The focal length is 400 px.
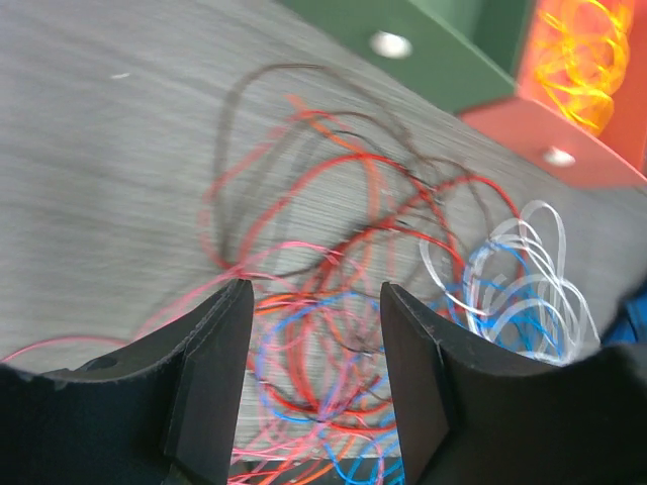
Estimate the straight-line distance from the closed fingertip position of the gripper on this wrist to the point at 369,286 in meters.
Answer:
0.155

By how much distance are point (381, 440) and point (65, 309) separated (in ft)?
0.793

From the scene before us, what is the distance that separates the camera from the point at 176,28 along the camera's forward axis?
230mm

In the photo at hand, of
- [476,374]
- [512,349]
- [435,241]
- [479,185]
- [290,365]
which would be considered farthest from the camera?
[512,349]

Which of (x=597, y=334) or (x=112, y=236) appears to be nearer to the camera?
(x=112, y=236)

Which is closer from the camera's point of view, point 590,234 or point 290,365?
point 290,365

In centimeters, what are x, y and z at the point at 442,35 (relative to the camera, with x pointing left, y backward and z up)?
(-7.2, -24.2, 12.8)

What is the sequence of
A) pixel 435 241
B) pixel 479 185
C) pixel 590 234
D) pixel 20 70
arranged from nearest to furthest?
pixel 20 70 < pixel 435 241 < pixel 479 185 < pixel 590 234

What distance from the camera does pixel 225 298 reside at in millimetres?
122

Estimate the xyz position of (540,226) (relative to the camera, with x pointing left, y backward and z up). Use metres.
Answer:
(-0.214, -0.390, 0.018)

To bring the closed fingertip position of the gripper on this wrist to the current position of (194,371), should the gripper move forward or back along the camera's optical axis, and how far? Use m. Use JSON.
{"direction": "back", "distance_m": 0.067}

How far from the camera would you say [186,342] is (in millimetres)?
88

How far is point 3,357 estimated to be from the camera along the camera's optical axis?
0.200 m

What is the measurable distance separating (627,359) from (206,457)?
0.087 meters

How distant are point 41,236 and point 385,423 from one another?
0.267 m

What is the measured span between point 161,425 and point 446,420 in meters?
0.051

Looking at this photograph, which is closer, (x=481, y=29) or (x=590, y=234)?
(x=481, y=29)

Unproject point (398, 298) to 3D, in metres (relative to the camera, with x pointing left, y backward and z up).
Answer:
(-0.023, -0.122, -0.017)

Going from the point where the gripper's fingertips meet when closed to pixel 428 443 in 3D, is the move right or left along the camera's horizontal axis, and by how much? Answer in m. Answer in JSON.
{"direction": "right", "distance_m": 0.026}

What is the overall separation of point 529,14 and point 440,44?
9.3 cm

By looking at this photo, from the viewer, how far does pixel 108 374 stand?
0.212ft

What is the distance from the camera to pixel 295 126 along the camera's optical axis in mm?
267

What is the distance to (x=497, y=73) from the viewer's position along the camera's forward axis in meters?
0.260

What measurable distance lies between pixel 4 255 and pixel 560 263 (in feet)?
1.502

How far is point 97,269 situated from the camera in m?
0.217

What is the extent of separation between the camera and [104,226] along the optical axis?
218 mm

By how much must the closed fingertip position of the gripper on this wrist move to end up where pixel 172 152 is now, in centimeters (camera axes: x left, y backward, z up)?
(8.6, -8.3, 7.3)
